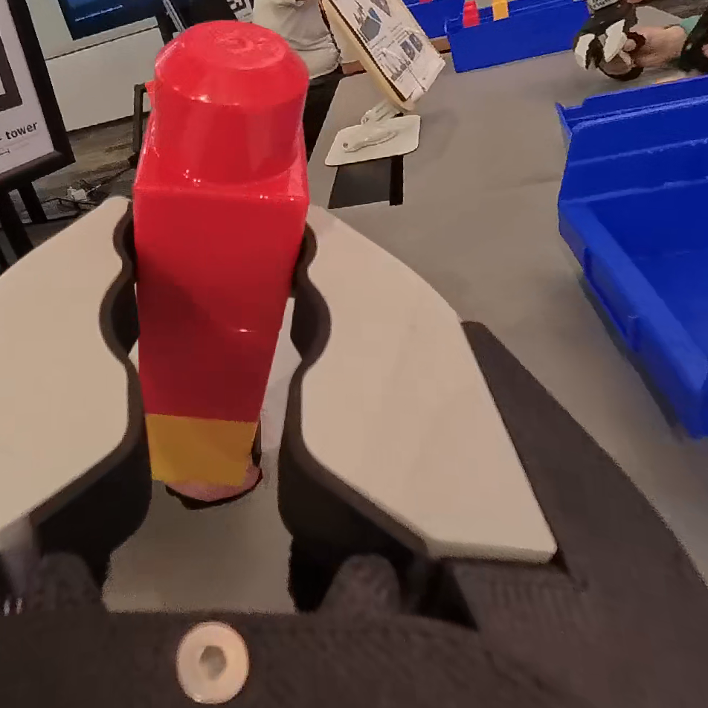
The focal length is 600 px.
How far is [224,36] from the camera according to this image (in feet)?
0.300

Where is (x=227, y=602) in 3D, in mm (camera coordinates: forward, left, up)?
(296, 62, -112)

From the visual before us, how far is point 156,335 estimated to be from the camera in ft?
0.414

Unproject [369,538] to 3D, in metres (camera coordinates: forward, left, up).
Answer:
(0.075, -0.001, -0.020)

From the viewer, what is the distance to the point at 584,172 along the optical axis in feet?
1.422

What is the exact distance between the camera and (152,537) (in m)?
0.329

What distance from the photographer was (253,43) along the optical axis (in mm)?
92

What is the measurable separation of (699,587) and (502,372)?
0.100 ft

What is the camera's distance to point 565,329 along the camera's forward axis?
421 millimetres

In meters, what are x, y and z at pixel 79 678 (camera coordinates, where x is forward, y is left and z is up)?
(0.051, 0.023, -0.026)

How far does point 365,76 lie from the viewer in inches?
63.95

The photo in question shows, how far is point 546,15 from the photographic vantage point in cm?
132.1

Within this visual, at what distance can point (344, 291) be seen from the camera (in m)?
0.101
